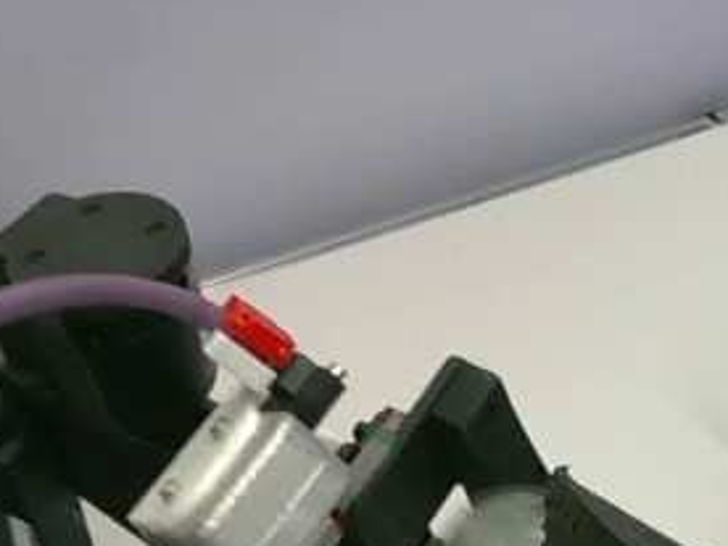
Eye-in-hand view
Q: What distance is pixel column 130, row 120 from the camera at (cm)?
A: Depth: 79.3 cm.
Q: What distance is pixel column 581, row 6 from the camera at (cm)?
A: About 91.5 cm.
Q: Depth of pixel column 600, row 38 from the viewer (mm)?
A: Its depth is about 943 mm.
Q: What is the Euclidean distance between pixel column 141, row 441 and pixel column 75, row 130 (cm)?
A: My estimate is 50.5 cm.
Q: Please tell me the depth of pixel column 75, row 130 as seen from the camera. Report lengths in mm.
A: About 776 mm from the camera.
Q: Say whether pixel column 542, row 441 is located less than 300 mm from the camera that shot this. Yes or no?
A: No
